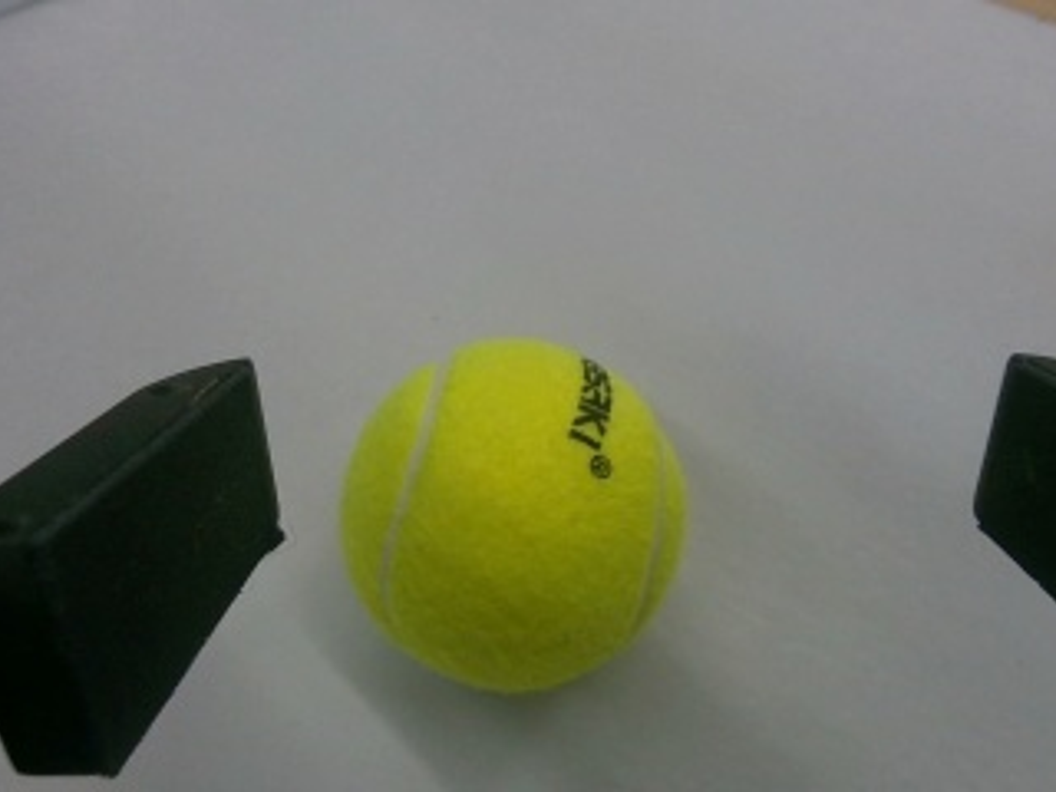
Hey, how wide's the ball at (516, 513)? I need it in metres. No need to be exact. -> 0.06m
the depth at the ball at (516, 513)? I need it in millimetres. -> 111mm
